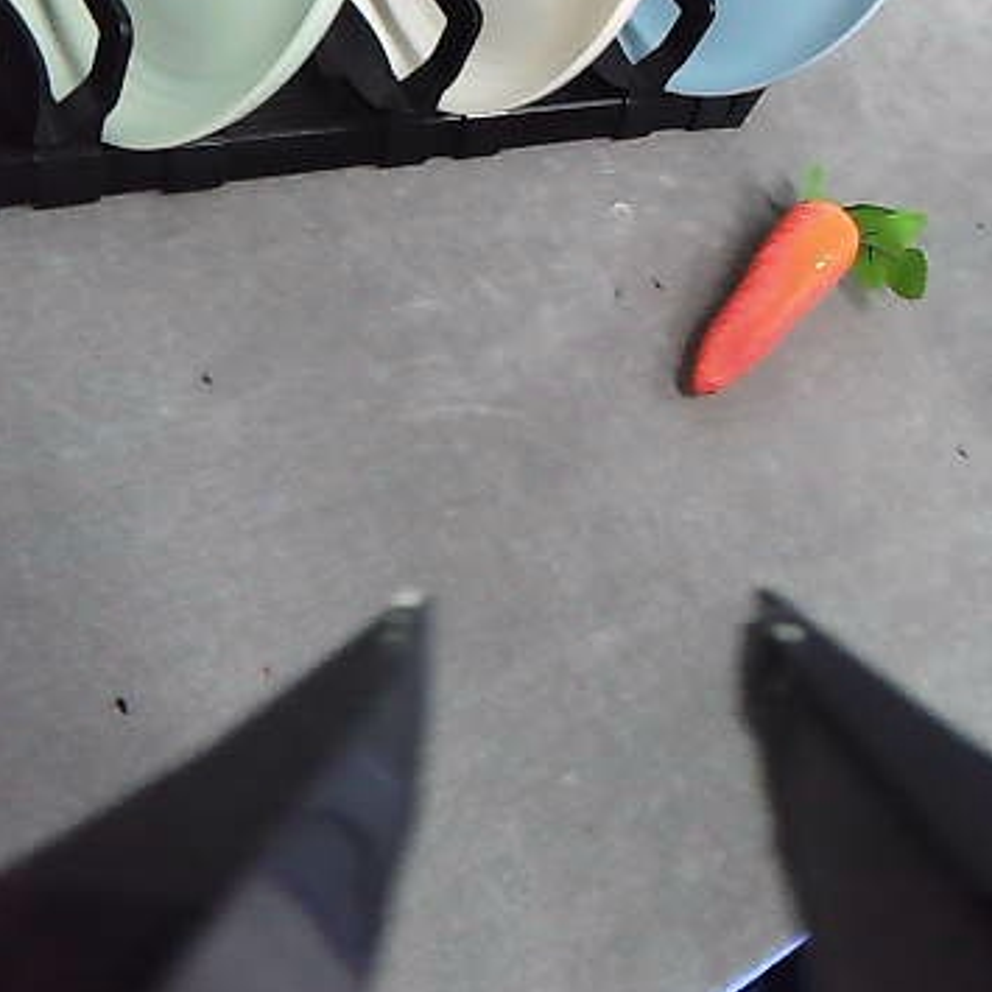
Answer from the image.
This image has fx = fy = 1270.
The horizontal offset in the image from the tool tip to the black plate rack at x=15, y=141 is 200 millimetres left.
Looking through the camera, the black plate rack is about 443 millimetres away.
